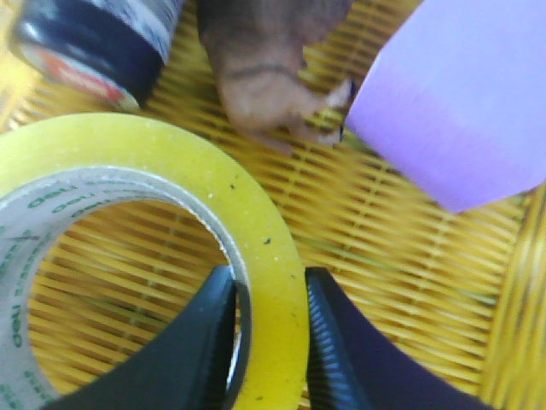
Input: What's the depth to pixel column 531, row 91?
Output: Somewhere near 0.128 meters.
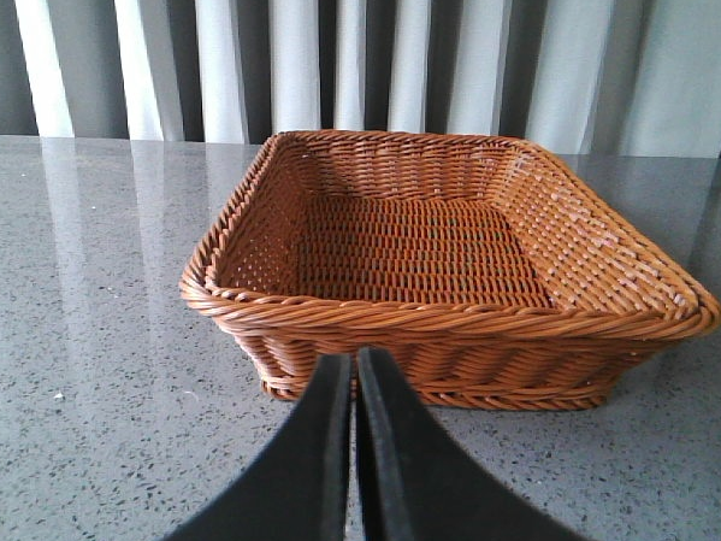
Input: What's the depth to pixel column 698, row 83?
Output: Somewhere near 0.716 meters.
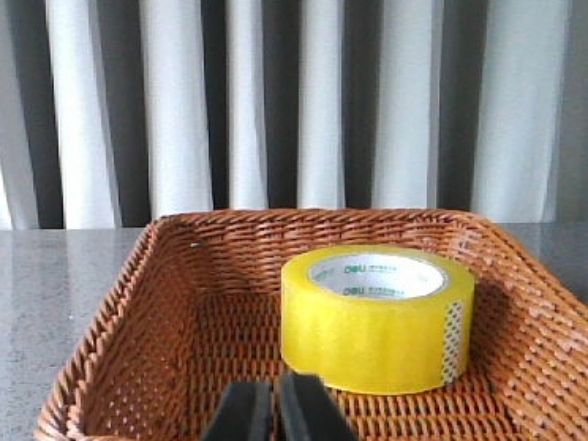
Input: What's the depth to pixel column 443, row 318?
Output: Somewhere near 0.410 meters.
